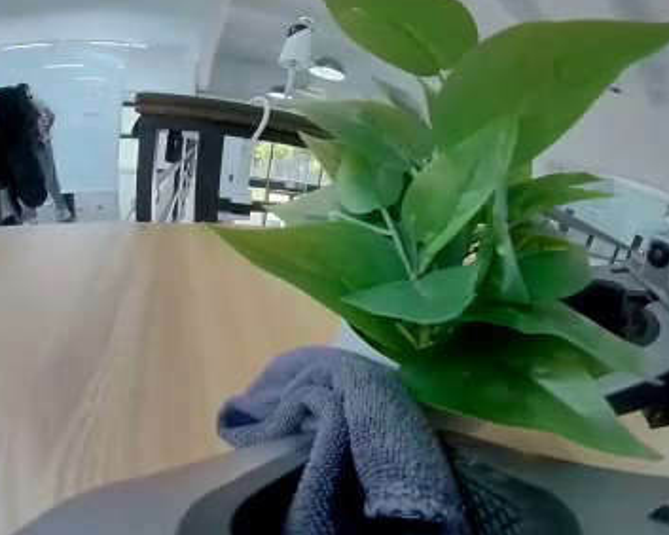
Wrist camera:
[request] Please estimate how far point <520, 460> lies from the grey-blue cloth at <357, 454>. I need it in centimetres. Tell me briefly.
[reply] The direct distance between point <520, 460> and the grey-blue cloth at <357, 454> works out to 5.2 centimetres.
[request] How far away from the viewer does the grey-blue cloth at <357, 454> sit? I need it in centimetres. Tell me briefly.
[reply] Looking through the camera, the grey-blue cloth at <357, 454> is about 7.6 centimetres away.
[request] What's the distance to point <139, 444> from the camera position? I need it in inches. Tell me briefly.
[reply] Point <139, 444> has a depth from the camera of 5.6 inches.
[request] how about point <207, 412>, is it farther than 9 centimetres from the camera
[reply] yes
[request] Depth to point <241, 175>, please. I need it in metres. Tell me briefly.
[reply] From the lens, point <241, 175> is about 0.713 metres away.
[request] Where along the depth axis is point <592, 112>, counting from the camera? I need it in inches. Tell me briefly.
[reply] Point <592, 112> is at a depth of 128.9 inches.
